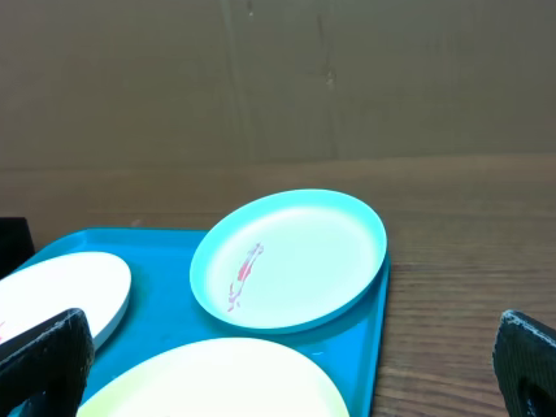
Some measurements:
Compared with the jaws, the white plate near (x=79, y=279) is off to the left.
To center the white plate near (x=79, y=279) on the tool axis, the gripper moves 22.4 cm left and 20.6 cm down.
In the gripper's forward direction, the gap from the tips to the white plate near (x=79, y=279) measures 28.5 cm.
